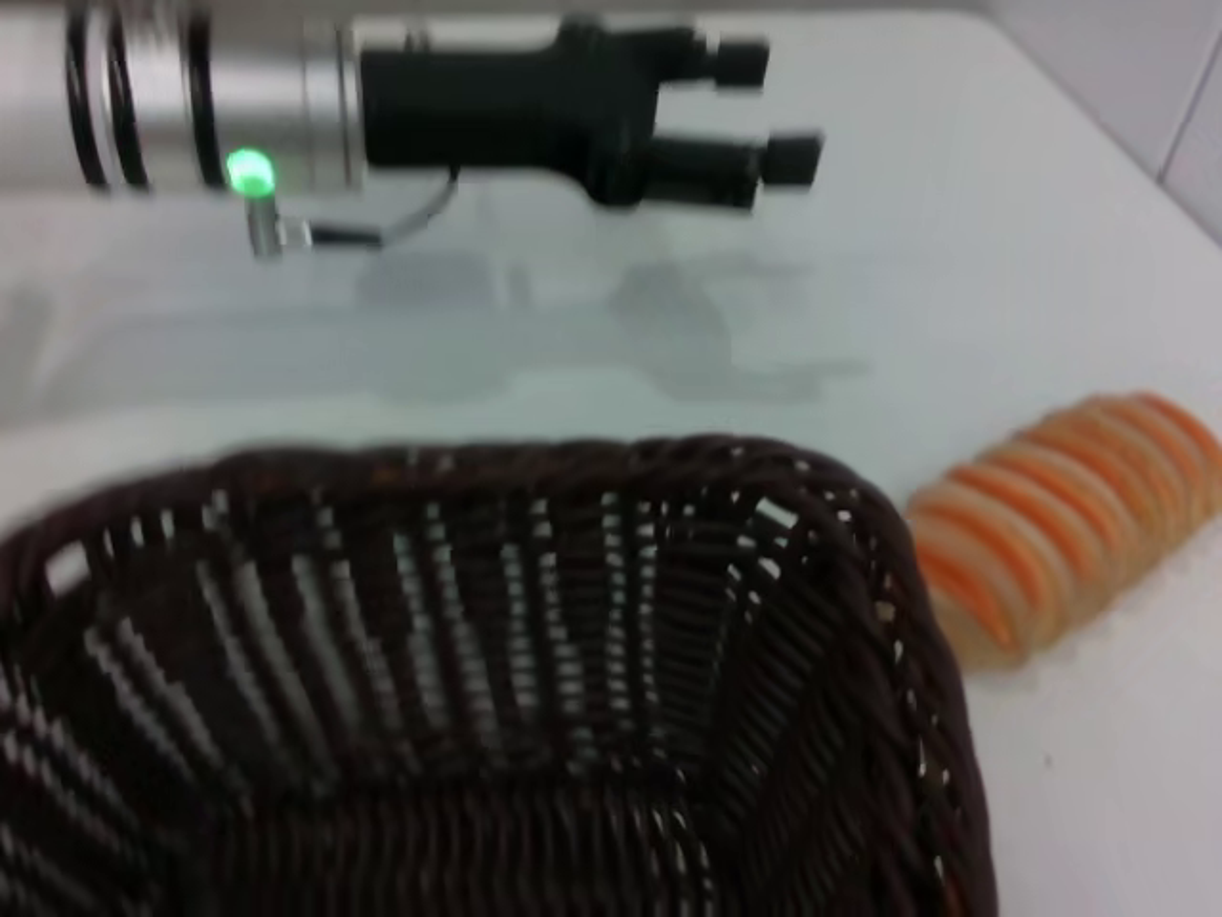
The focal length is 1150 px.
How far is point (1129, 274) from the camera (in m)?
0.56
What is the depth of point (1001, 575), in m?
0.35
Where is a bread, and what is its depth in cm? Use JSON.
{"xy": [1060, 514], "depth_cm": 36.8}
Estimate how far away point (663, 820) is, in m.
0.33
